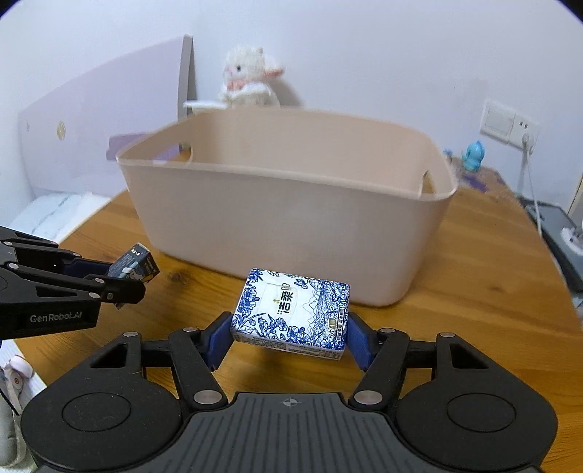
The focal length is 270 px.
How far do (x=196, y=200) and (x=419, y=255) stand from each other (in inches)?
6.63

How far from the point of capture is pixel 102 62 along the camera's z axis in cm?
63.9

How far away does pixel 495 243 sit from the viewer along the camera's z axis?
307 millimetres

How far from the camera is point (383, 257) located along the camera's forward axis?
0.18 m

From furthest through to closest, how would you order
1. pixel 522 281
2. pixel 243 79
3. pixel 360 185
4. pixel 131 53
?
pixel 131 53, pixel 243 79, pixel 522 281, pixel 360 185

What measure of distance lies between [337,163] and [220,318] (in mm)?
279

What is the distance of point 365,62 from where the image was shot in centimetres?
50.7

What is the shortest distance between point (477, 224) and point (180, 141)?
1.423 ft

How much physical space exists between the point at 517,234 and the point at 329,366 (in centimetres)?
38.3

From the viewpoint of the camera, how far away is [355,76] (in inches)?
21.18

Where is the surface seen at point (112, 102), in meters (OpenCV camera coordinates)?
(-0.611, -0.523, 0.675)

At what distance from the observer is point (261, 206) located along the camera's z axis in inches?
6.90

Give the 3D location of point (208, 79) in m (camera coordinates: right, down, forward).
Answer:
(-0.236, -0.506, 0.639)

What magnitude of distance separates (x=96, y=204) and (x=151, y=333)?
98.5 centimetres

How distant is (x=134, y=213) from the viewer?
0.35 m

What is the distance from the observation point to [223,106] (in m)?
0.47

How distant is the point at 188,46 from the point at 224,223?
71.2 cm

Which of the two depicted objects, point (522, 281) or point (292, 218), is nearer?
point (292, 218)

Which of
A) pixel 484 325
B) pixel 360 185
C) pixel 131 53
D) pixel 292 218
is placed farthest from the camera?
pixel 131 53

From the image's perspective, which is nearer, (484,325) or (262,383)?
(262,383)

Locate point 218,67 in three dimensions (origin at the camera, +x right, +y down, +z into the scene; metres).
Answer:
(-0.201, -0.525, 0.608)

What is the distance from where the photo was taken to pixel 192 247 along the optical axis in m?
0.24

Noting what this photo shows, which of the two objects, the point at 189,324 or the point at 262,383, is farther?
the point at 189,324
